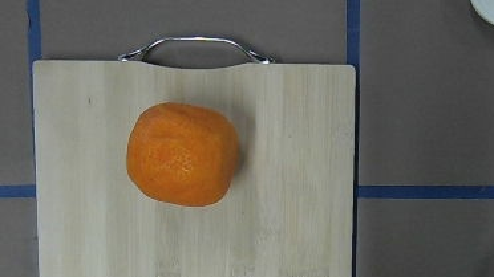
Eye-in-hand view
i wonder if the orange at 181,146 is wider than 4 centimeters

Yes

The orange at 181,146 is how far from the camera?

0.405 meters

